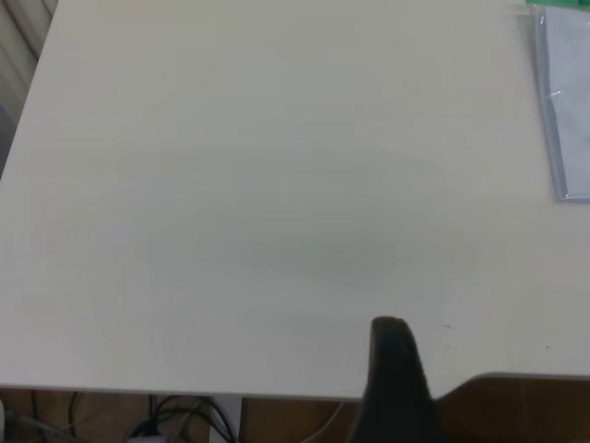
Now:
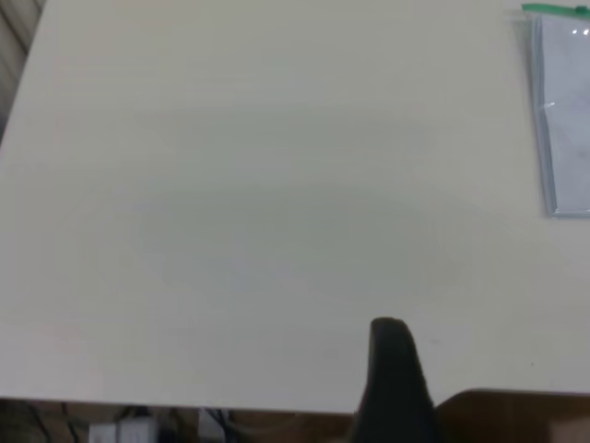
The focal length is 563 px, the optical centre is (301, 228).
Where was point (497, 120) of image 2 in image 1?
[503, 110]
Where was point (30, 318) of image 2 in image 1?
[33, 307]
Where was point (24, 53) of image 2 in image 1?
[34, 61]
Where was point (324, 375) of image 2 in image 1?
[331, 361]
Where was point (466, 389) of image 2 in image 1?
[477, 374]
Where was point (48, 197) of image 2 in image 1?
[53, 189]
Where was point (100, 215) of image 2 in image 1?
[104, 206]
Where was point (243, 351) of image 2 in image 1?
[248, 337]
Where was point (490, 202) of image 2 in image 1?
[499, 189]
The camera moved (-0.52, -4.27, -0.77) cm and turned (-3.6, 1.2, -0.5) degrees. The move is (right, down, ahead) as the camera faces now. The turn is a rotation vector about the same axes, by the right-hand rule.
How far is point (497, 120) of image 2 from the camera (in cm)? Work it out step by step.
Same point in image 1: (503, 110)
Lens distortion: small
Without the rotation = (503, 110) rotated by (3.6, -1.2, 0.5) degrees = (494, 75)
Disparity in y = 75 - 120 = -45 px
Pixels from centre = 75 - 228 = -153 px
Depth = (focal length * move down - pixels from centre * move ahead) / disparity = (563 * (-4.27) - (-153) * (-0.77)) / (-45) = (-2404.01 - 117.81) / (-45) = -2521.82 / (-45) = 56.0 cm
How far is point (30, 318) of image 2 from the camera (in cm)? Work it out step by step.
Same point in image 1: (33, 307)
Lens distortion: small
Without the rotation = (33, 307) rotated by (3.6, -1.2, 0.5) degrees = (20, 269)
Disparity in y = 269 - 318 = -49 px
Pixels from centre = 269 - 228 = 41 px
Depth = (focal length * move down - pixels from centre * move ahead) / disparity = (563 * (-4.27) - 41 * (-0.77)) / (-49) = (-2404.01 - (-31.57)) / (-49) = -2372.44 / (-49) = 48.4 cm
